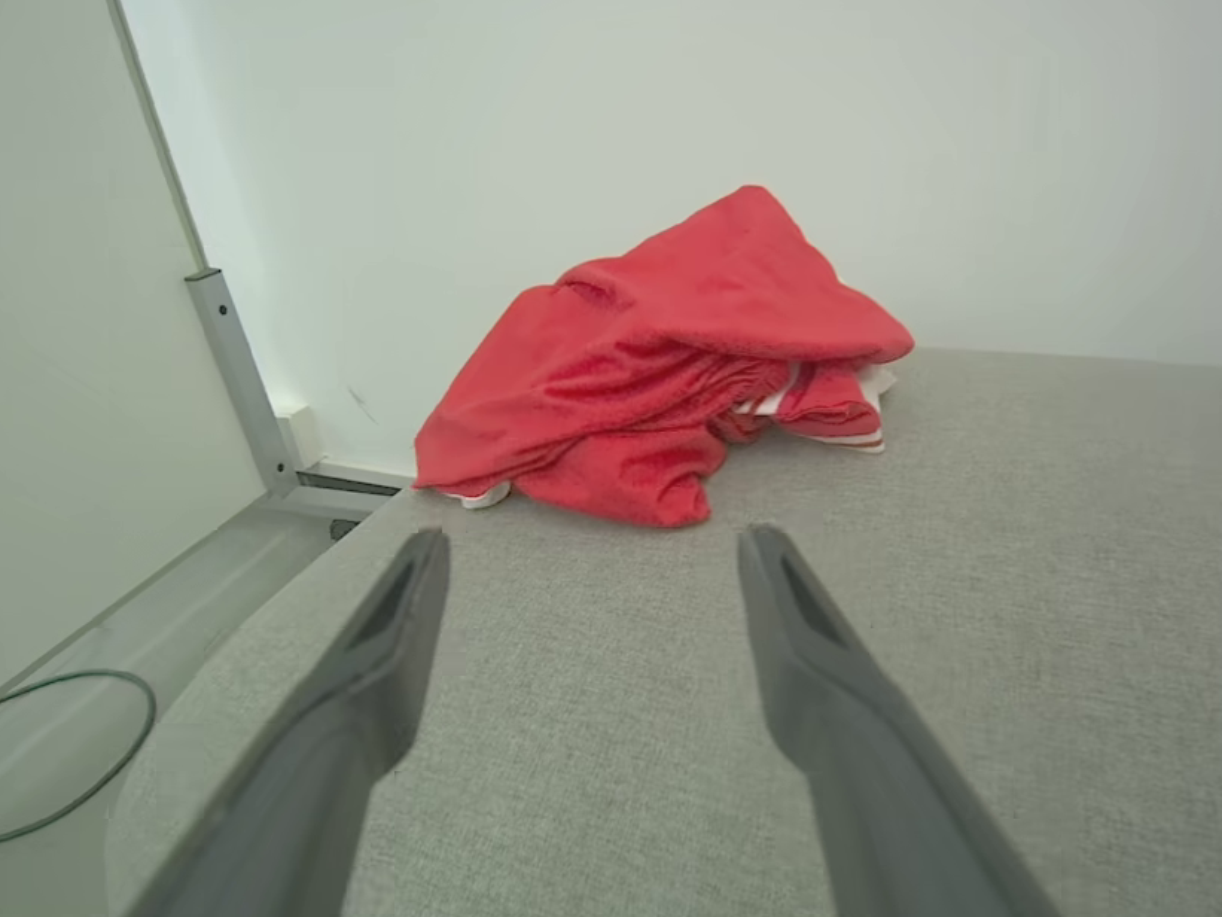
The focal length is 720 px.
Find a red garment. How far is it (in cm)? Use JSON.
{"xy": [608, 375], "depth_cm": 32.4}
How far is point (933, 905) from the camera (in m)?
0.062
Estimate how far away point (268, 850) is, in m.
0.063
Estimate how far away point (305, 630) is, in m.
0.329
